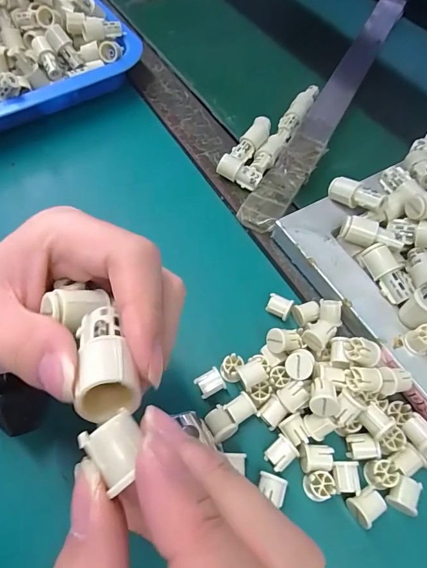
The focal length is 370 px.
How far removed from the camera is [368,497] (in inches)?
8.35

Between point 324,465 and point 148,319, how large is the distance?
0.163 m

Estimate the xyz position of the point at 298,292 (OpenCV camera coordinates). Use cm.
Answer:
(6.5, 0.6, 28.8)

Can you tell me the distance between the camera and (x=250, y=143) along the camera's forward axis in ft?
1.132

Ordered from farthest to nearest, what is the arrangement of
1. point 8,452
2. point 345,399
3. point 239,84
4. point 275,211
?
point 239,84
point 275,211
point 8,452
point 345,399

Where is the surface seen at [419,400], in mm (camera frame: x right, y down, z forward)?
(127, 72, 234)

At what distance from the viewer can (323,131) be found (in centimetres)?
36.6

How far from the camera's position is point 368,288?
0.859 ft

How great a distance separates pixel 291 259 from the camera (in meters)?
0.295

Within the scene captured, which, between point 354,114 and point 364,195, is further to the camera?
point 354,114

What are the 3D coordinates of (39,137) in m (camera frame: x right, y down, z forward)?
(-0.182, -0.153, 0.382)

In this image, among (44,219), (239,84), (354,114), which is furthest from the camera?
(239,84)

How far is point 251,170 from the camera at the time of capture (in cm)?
33.0

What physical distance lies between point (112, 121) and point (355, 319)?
319 millimetres

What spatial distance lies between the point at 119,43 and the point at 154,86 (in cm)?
5.3

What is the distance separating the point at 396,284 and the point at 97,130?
13.00 inches

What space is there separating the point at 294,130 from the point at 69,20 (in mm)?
262

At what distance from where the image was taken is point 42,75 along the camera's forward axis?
37.0 centimetres

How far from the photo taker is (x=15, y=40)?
37.0cm

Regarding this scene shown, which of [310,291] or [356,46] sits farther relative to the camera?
[356,46]

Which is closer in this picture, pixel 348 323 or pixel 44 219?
pixel 44 219

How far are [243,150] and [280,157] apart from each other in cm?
3.5

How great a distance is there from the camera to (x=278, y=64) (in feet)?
1.591
